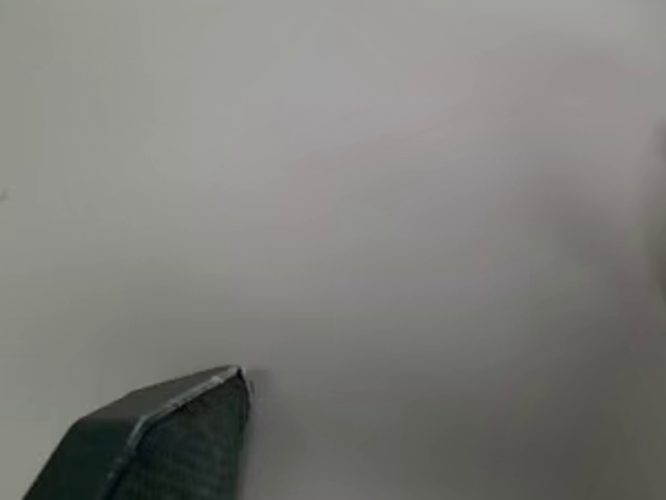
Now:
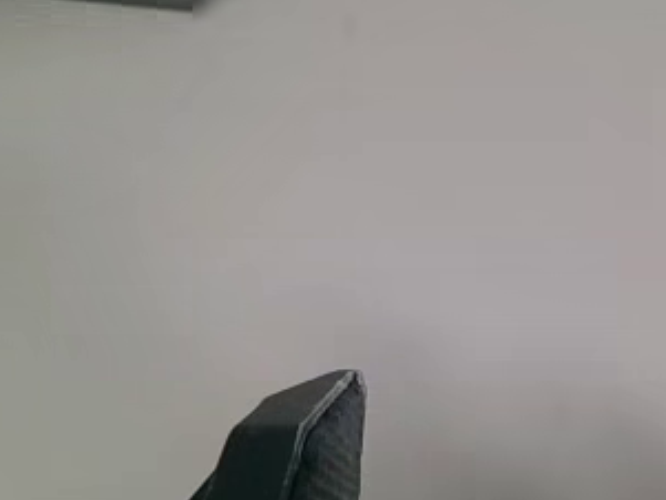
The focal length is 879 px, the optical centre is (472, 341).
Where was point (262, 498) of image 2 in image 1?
on the gripper
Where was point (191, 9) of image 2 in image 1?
out of view
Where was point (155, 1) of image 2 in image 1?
out of view
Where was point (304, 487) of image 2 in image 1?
on the gripper
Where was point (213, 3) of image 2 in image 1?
out of view
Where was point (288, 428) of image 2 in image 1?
on the gripper
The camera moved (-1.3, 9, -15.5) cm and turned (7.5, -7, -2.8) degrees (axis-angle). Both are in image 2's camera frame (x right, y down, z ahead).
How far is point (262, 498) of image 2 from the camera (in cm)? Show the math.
Same point in image 1: it moves with the camera, so can't triangulate
Depth ≈ 6.9 cm
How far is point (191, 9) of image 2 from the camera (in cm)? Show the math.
Same point in image 1: out of view, so can't triangulate
Depth ≈ 30.8 cm
